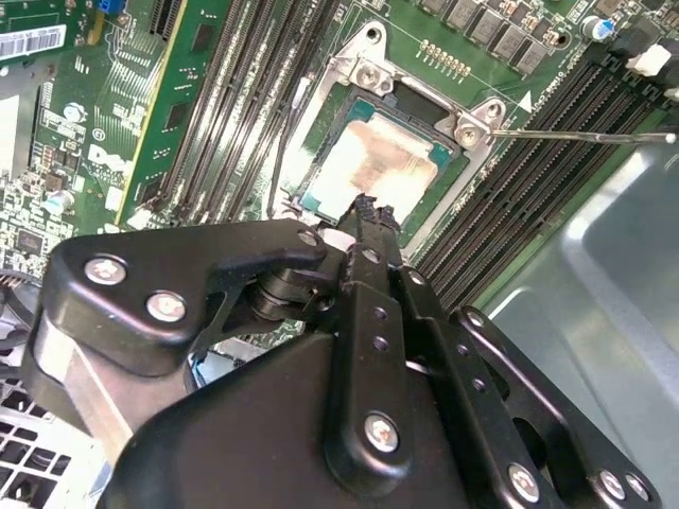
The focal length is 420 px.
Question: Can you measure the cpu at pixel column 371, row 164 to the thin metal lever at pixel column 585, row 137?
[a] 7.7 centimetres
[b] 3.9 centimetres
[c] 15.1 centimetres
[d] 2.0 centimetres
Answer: a

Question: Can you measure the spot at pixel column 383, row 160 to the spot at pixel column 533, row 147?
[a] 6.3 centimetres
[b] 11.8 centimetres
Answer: a

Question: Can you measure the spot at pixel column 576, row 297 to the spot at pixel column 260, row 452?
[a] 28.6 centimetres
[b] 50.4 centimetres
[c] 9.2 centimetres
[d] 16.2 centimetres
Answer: d

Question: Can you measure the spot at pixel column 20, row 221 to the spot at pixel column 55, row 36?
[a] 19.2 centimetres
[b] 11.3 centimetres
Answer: b

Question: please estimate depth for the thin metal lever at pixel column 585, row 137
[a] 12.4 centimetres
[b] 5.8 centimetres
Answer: a

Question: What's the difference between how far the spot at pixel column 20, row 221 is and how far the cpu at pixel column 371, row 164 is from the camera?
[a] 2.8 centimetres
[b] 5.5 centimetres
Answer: a

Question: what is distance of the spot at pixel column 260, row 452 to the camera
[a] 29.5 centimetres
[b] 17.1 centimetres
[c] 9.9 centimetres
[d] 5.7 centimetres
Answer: d

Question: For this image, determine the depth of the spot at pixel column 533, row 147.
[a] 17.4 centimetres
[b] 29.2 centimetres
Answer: a

